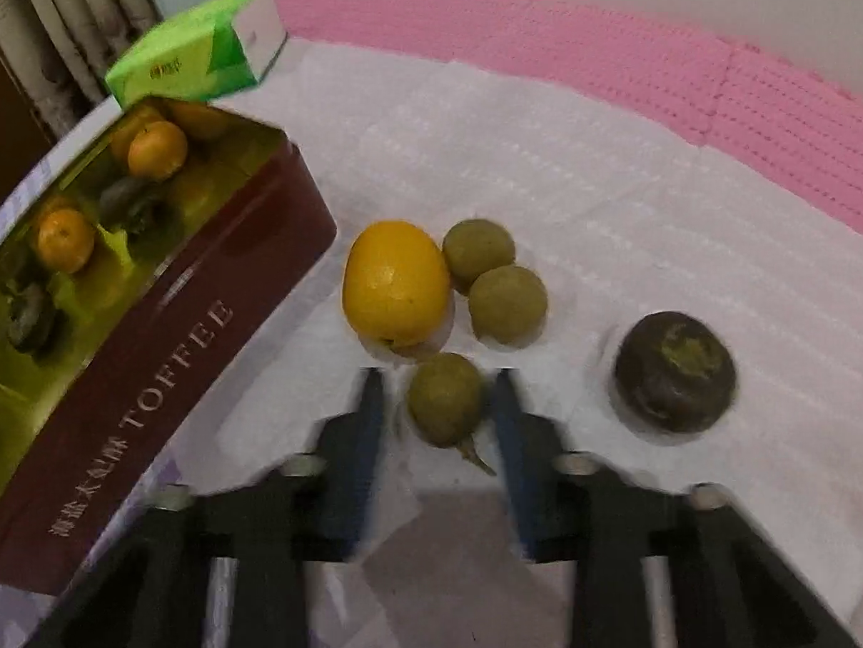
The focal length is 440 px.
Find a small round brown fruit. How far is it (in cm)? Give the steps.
Position in the image: (505, 297)
Edges: (470, 313), (546, 297)
Size in the image = sqrt((546 - 470)^2 + (313 - 297)^2) = 78 px
Real size: about 2.3 cm
Distance = focal length * real size / size in the image = 440 * 2.3 / 78 = 13.0 cm
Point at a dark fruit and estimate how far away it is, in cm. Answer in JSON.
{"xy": [675, 375], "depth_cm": 10.2}
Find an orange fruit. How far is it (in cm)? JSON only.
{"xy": [160, 149], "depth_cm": 21.4}
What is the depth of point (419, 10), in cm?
31.5
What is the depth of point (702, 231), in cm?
14.9
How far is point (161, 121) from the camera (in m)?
0.228
